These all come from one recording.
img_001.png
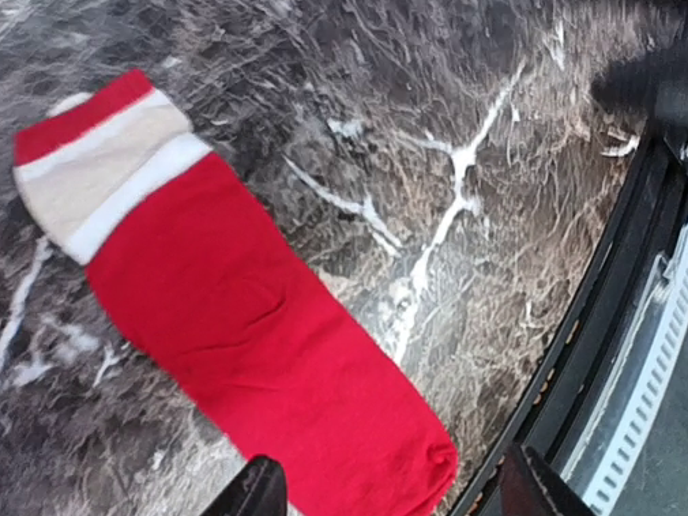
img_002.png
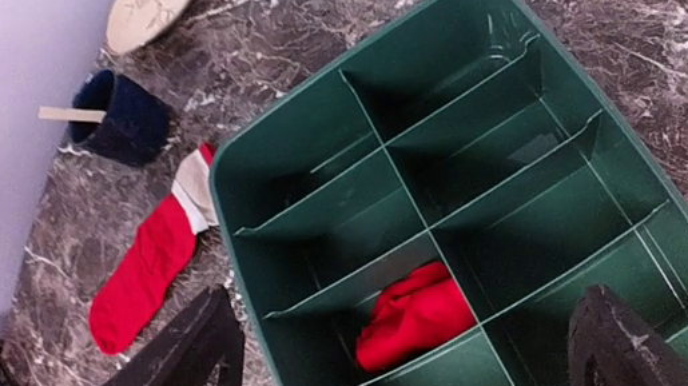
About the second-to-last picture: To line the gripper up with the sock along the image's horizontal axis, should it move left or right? left
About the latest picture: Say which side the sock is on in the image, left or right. left
